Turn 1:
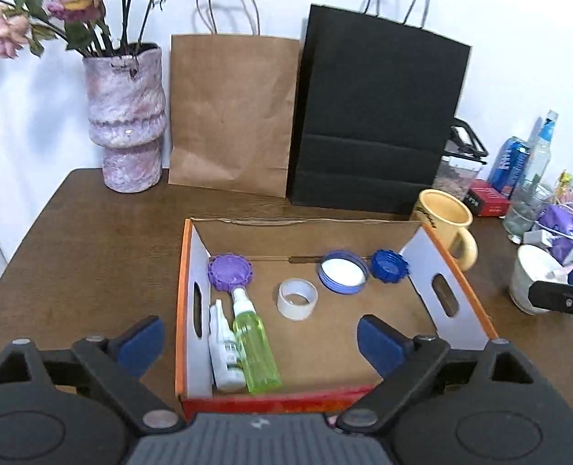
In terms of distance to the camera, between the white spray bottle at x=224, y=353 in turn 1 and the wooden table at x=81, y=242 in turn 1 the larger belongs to the wooden table.
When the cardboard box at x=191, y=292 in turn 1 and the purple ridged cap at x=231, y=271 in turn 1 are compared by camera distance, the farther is the purple ridged cap.
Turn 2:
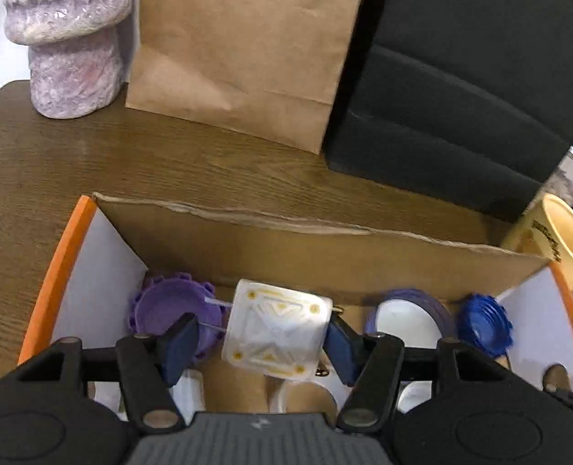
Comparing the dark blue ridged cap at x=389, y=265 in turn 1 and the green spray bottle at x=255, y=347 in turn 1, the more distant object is the dark blue ridged cap.
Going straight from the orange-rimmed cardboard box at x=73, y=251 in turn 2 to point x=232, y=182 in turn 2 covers 16 cm.
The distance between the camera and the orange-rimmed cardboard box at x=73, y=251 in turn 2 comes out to 13 cm.
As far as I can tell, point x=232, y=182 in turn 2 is 28 cm from the camera.
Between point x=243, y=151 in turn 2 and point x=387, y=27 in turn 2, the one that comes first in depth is point x=387, y=27 in turn 2.
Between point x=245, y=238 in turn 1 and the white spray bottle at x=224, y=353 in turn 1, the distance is 16 cm.
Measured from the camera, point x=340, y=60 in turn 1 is 44 cm away.
